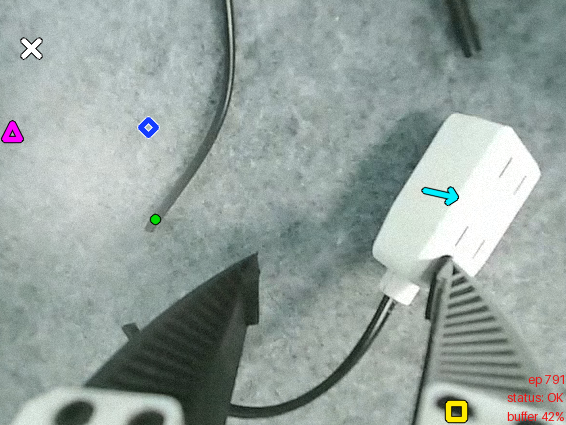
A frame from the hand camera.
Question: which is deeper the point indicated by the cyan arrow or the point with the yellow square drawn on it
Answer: The point indicated by the cyan arrow

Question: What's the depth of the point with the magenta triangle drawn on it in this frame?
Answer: Roughly 14.9 centimeters

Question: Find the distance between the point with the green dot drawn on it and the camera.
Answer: Roughly 15.5 centimeters

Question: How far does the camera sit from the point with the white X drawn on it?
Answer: Roughly 13.8 centimeters

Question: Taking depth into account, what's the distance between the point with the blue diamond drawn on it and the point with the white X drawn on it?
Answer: Roughly 4.3 centimeters

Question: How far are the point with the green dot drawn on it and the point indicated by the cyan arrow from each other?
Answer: Roughly 9.9 centimeters

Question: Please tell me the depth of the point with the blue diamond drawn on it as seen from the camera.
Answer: Roughly 14.5 centimeters

